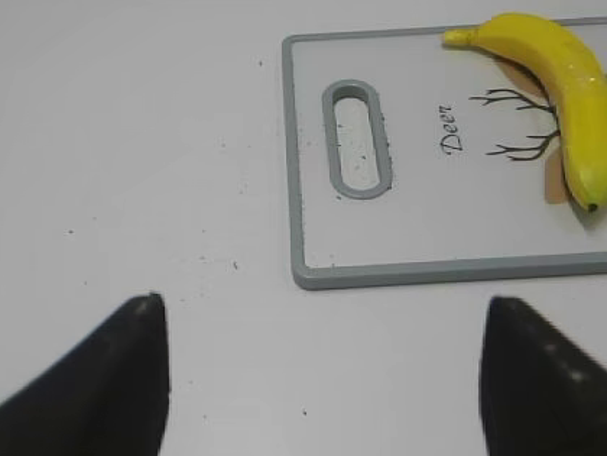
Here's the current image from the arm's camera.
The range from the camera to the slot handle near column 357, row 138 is 49 centimetres.
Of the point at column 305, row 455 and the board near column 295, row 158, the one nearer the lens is the point at column 305, row 455.
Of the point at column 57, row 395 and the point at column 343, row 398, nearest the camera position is the point at column 57, row 395.
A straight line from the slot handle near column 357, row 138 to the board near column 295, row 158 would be 5 centimetres long.
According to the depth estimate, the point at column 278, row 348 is 40 centimetres from the camera.
